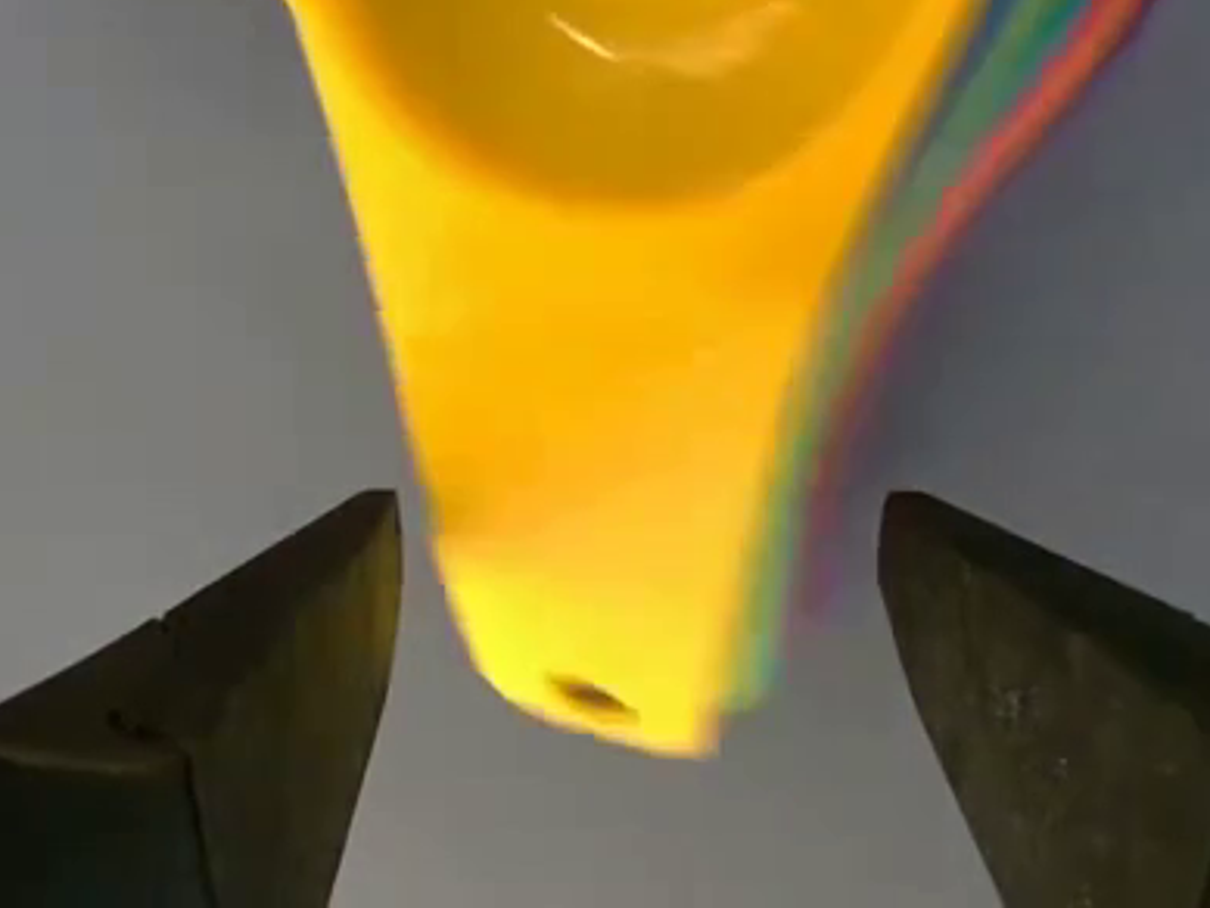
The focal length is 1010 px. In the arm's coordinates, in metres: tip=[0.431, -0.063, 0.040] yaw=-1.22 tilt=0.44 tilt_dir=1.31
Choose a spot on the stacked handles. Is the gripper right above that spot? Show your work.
Stacked handles: at (608, 536)
Spot straight below the gripper: (669, 512)
Gap right in the image ≈ -0.007 m
Gap up in the image ≈ -0.004 m
Image right, in the arm's axes = (cos(yaw), sin(yaw)) = (cos(-1.22), sin(-1.22)) = (0.344, -0.939)
Image up, in the arm's axes = (-sin(yaw), cos(yaw)) = (0.939, 0.344)
Move = gap right · image right + gap up · image up = -0.007 · (0.344, -0.939) + (-0.004) · (0.939, 0.344) = (-0.006, 0.005) m
Target = tip + move = (0.431, -0.063) + (-0.006, 0.005) = (0.425, -0.058) m
Length of the move = √((-0.006)² + 0.005²) = 0.008 m
Lined up (within 0.02 m)? 0.008 < 0.02, so yes
